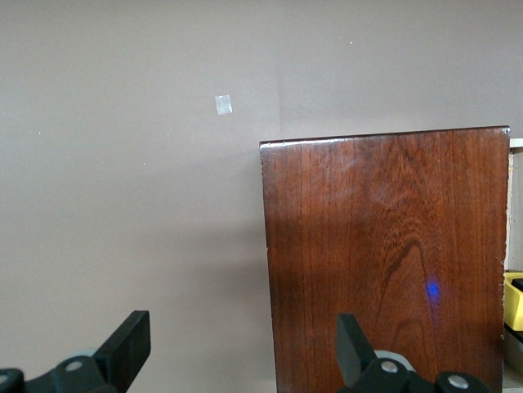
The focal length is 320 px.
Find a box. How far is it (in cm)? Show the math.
Pixel: (383, 262)
Edge pixels: (268, 271), (503, 259)
Apparent size = sqrt((503 - 268)^2 + (271 - 259)^2) = 235 px
Actual size ≈ 25.2 cm
Depth = focal length * actual size / apparent size = 320 * 25.2 / 235 = 34.3 cm
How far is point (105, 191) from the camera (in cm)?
54.0
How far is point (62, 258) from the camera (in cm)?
55.6
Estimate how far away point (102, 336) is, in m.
0.575
